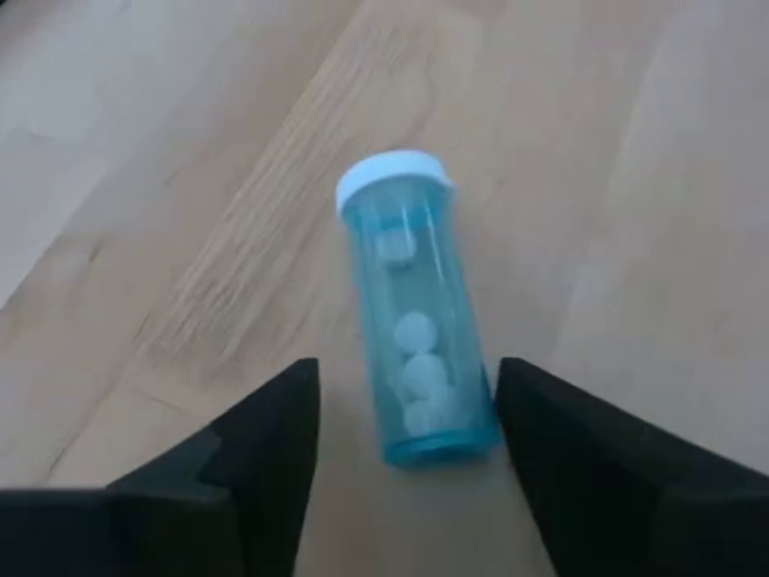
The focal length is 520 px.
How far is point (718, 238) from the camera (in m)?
0.110
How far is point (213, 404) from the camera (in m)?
0.113
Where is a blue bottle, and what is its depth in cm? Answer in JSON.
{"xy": [396, 189], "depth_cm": 10.3}
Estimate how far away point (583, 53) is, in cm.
13.9
